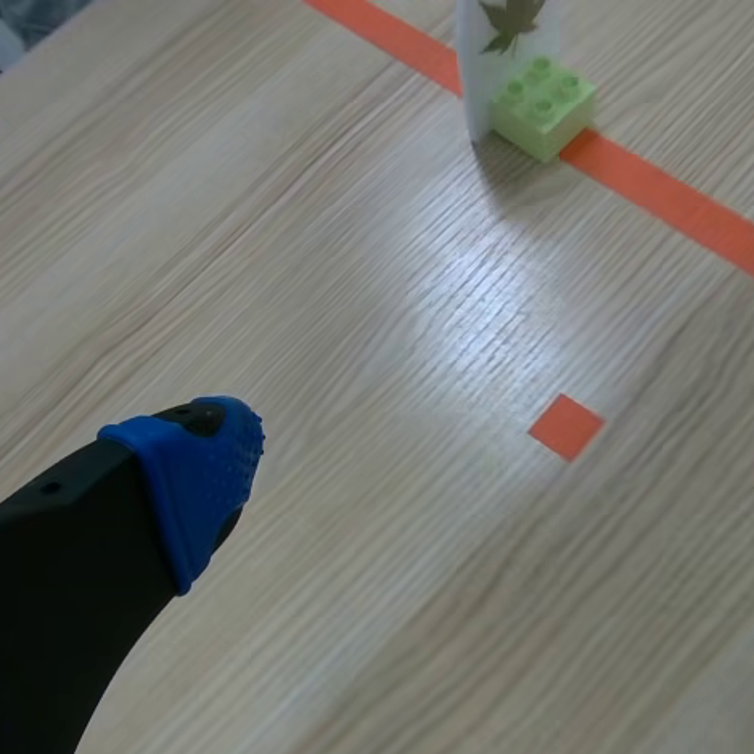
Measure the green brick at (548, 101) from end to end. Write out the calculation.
Real span ≈ 3.7 cm
Edge pixels: (510, 140), (576, 74)
Span in the image = √((576 - 510)² + (140 - 74)²) = 93 px
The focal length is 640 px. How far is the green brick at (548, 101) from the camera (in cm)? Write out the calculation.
Depth = focal length × real span / span in the image = 640 × 3.7 / 93 = 25.5 cm
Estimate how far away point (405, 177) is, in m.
0.284
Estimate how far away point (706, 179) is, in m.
0.255
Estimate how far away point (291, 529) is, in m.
0.234
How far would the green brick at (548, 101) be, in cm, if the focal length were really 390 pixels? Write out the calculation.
Depth = focal length × real span / span in the image = 390 × 3.7 / 93 = 15.5 cm
